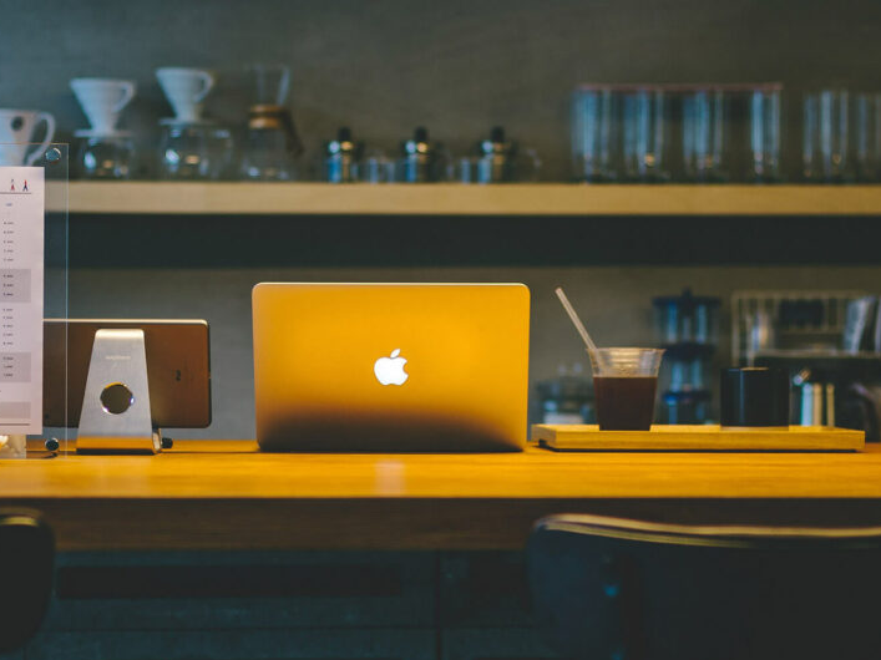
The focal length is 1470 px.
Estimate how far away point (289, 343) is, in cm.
167.8
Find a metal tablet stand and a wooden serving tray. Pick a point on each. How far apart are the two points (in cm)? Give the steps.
Metal tablet stand: pixel (117, 397), depth ≈ 169.9 cm
Wooden serving tray: pixel (698, 440), depth ≈ 176.2 cm
Gap across the image ≈ 68.6 cm
Depth gap = 176.2 − 169.9 = 6.3 cm
Straight-line distance = √(gap across the image² + depth gap²) = √(68.6² + 6.3²) = 68.9 cm
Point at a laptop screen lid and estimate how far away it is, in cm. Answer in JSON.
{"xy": [390, 365], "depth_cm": 167.5}
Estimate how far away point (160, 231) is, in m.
2.810
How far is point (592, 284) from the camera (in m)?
2.841
